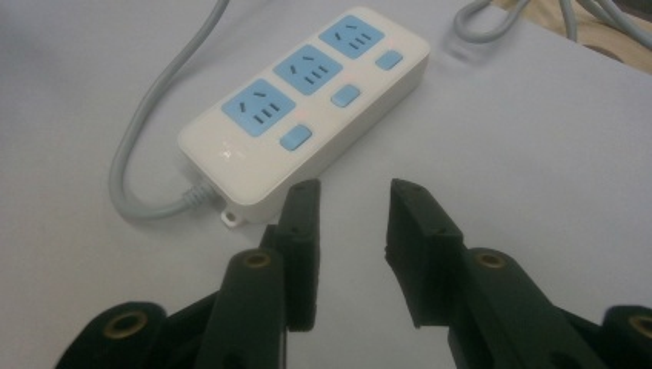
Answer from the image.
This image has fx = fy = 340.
Along the viewing direction, how far away is the white power strip at pixel 272,134 (m)?
0.19 meters

Any idea how wide the white power strip at pixel 272,134 is (m)?
0.07 meters

